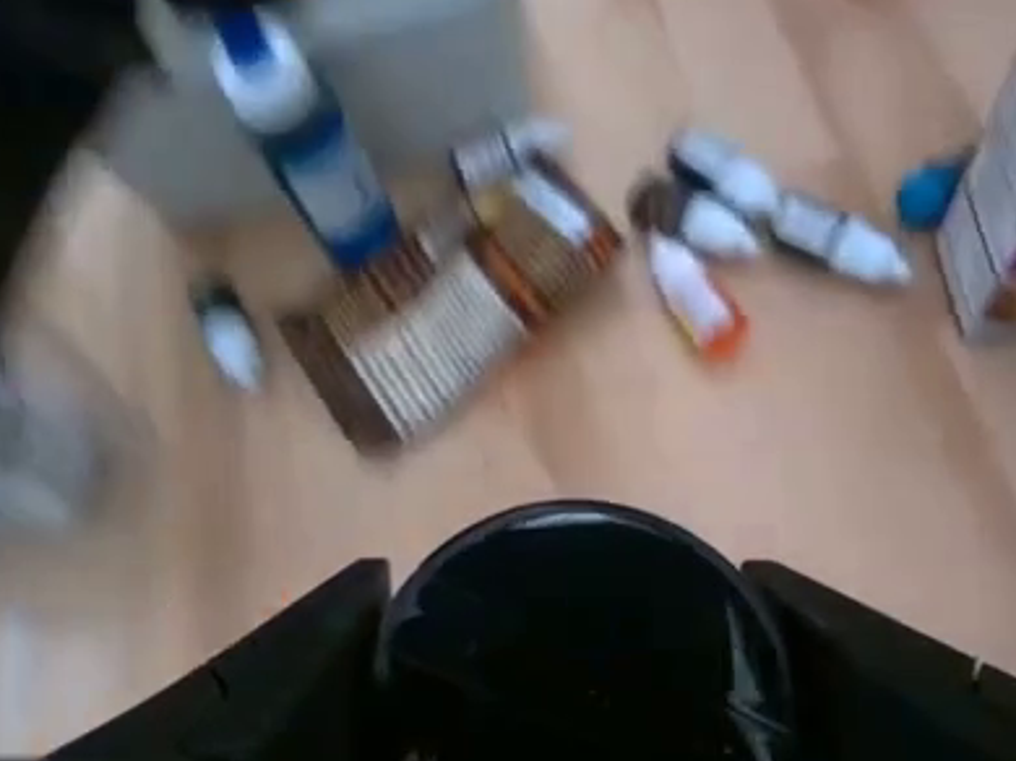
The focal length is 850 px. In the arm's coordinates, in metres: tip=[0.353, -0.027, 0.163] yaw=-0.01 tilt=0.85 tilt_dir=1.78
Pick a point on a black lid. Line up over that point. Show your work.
Black lid: pixel (433, 686)
Going straight down, the gripper lands at: (569, 605)
Error right in the picture ≈ -0.010 m
Error up in the picture ≈ -0.015 m
Picture right, in the arm's axes = (cos(yaw), sin(yaw)) = (cos(-0.01), sin(-0.01)) = (1.000, -0.010)
Picture up, in the arm's axes = (-sin(yaw), cos(yaw)) = (0.010, 1.000)
Move = error right × picture right + error up × picture up = -0.010 × (1.000, -0.010) + (-0.015) × (0.010, 1.000) = (-0.010, -0.015) m
Goal = tip + move = (0.353, -0.027) + (-0.010, -0.015) = (0.343, -0.042) m
Distance to move = √((-0.010)² + (-0.015)²) = 0.018 m
Lined up already (within 0.02 m)? 0.018 < 0.02, so yes
